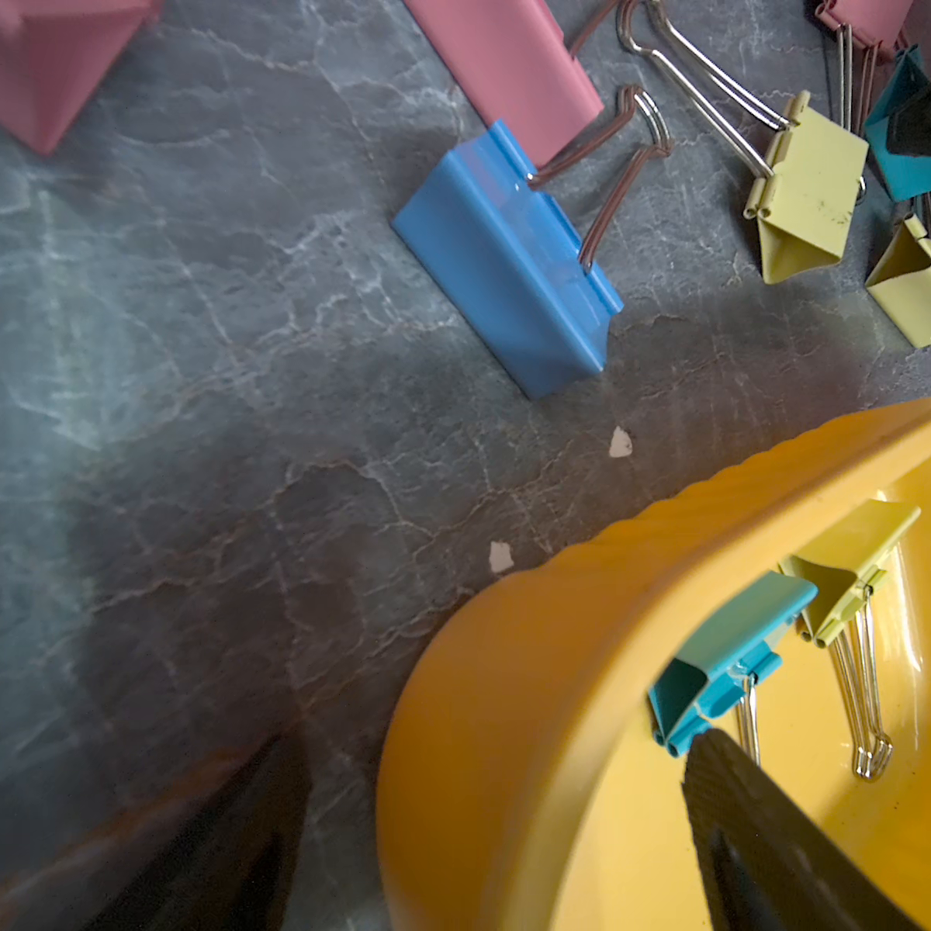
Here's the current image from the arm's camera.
Alignment to the pink clip located at (499,40), two components please: lateral and vertical. Give it in cm. -> Right: 0.1 centimeters, up: 11.4 centimeters.
The gripper tips — how far from the blue clip located at (727,654)? Give it in cm. -> Approx. 6.5 centimeters.
Approach-axis distance from fingertips to the pink clip located at (499,40), please. Give it in cm. -> Approx. 8.5 centimeters.
